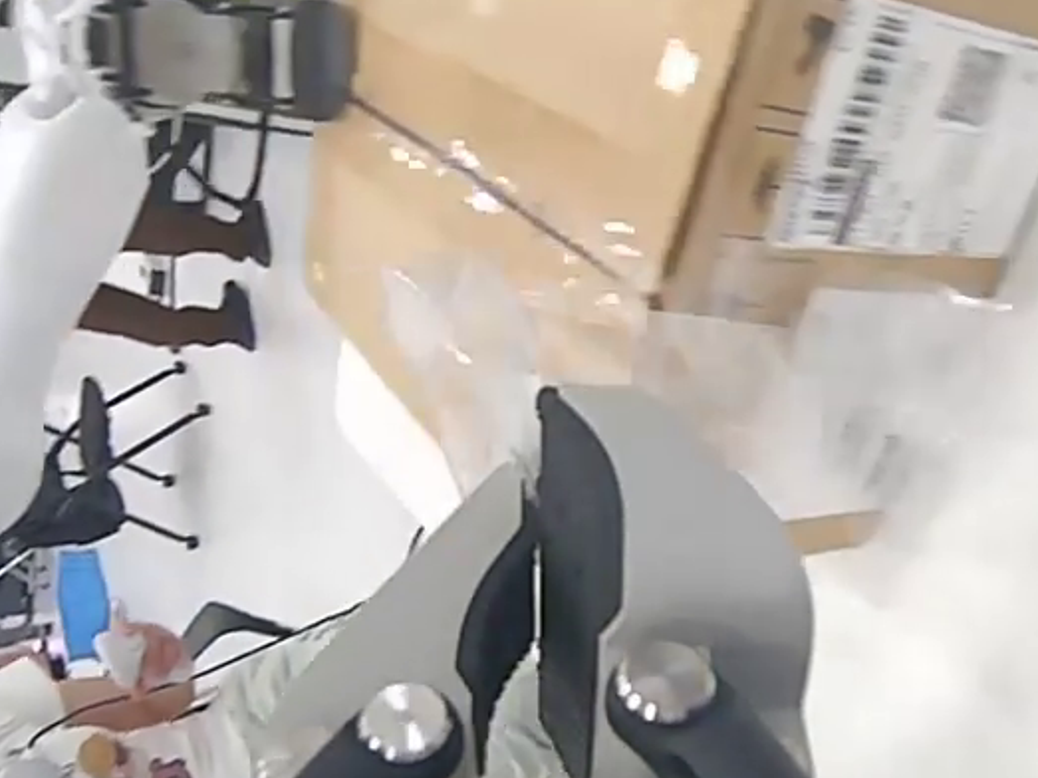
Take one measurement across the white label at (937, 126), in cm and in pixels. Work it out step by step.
True size ≈ 7.8 cm
Edges: (896, 256), (972, 20)
Size in the image = √((972 − 896)² + (256 − 20)²) = 248 px
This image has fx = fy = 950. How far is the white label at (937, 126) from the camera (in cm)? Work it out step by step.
Distance from the camera = focal length × true size / size in the image = 950 × 7.8 / 248 = 29.9 cm
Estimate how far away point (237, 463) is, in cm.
320.8
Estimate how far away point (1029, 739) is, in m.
0.368
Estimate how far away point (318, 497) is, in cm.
265.1
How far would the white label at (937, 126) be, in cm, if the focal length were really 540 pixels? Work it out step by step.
Distance from the camera = focal length × true size / size in the image = 540 × 7.8 / 248 = 17.0 cm
